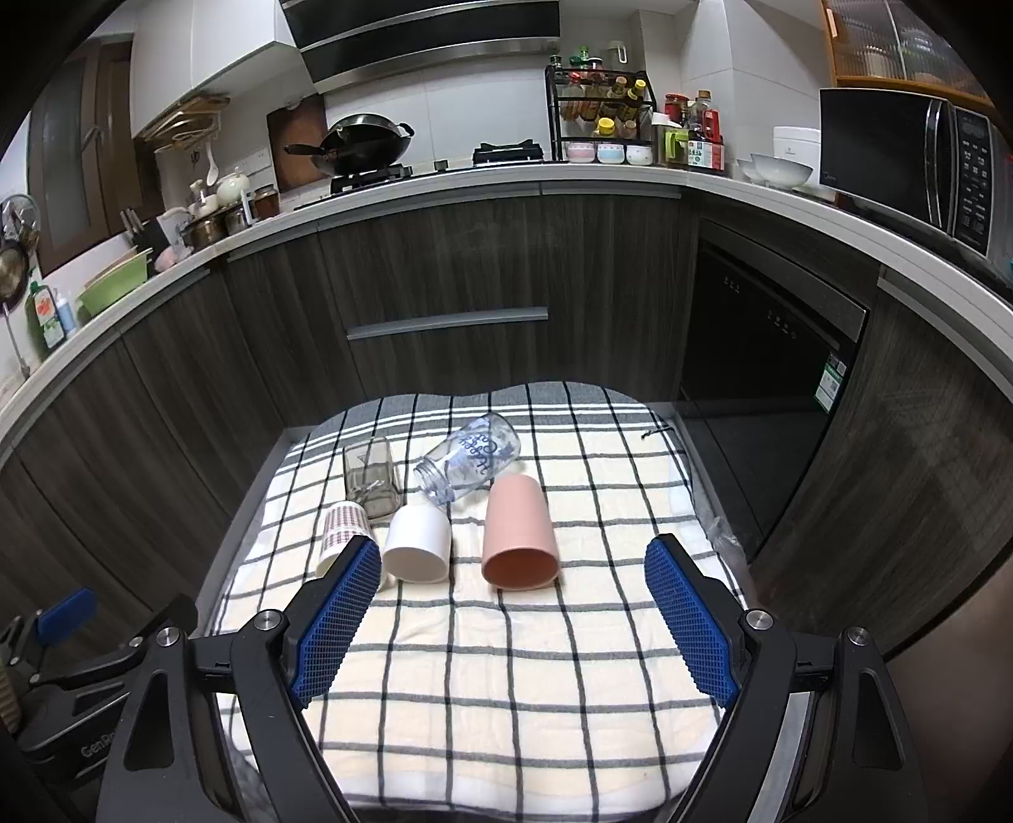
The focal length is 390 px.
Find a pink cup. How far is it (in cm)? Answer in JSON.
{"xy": [520, 535], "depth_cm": 34.2}
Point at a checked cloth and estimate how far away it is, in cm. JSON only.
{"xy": [494, 664], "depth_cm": 31.1}
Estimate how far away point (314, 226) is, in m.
0.844
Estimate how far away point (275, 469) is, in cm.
123.3
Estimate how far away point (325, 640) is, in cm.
7.5
